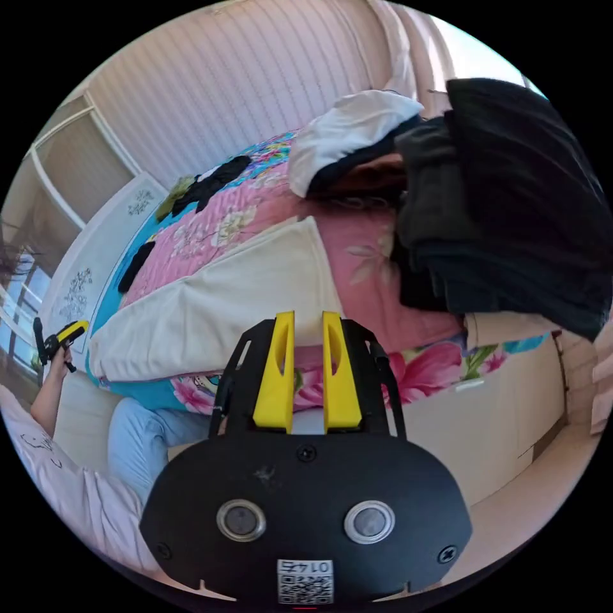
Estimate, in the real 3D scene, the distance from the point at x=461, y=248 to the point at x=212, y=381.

39.2 centimeters.

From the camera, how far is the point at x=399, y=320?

22.8 centimeters.

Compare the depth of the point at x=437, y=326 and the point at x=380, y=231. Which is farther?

The point at x=380, y=231.

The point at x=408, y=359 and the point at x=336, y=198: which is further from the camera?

The point at x=336, y=198.

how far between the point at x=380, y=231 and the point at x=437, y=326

19.0 centimeters.

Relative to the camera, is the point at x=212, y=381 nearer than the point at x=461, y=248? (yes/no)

No.

